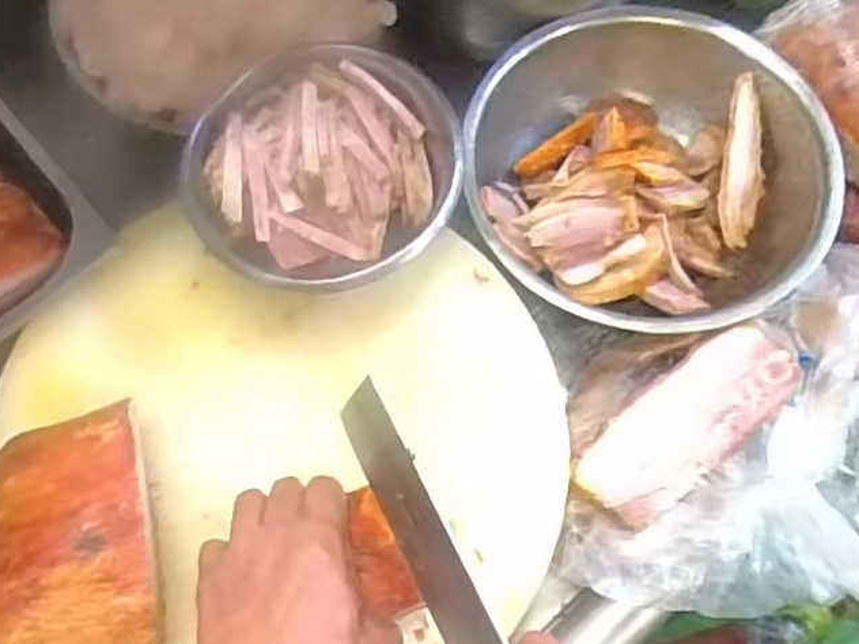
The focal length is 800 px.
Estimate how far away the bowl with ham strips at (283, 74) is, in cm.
52.6
